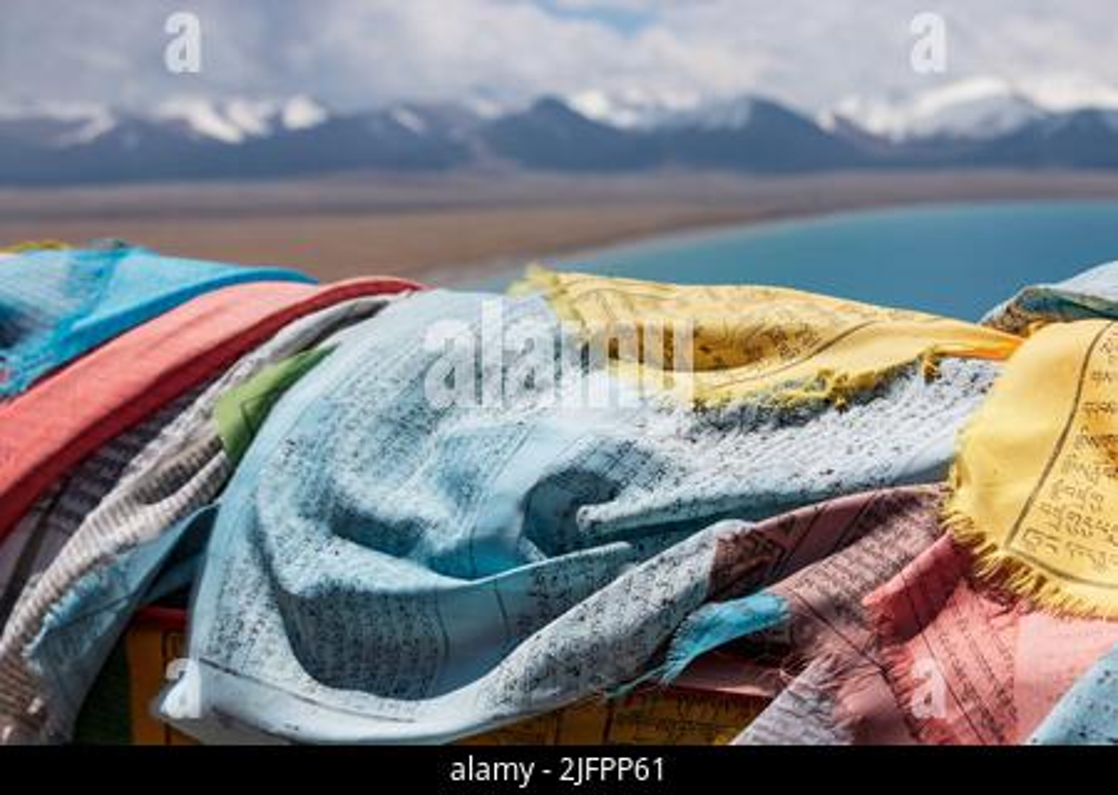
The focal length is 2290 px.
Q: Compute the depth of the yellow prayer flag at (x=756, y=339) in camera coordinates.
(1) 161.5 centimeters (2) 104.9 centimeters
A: 2
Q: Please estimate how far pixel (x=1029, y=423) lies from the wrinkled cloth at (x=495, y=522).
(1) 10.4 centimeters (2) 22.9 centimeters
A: 2
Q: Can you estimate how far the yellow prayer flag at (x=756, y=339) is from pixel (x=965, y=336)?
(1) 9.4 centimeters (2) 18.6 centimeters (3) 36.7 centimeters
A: 1
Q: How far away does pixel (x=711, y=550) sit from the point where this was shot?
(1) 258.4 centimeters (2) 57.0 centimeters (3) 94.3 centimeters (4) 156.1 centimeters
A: 3
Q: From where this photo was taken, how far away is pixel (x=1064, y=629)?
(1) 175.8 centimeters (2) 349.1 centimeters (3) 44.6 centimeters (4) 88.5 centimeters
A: 4
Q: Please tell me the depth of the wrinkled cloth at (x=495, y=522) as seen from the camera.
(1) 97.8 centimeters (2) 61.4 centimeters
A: 1
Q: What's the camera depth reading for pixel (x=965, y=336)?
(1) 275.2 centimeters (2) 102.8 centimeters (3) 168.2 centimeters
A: 2
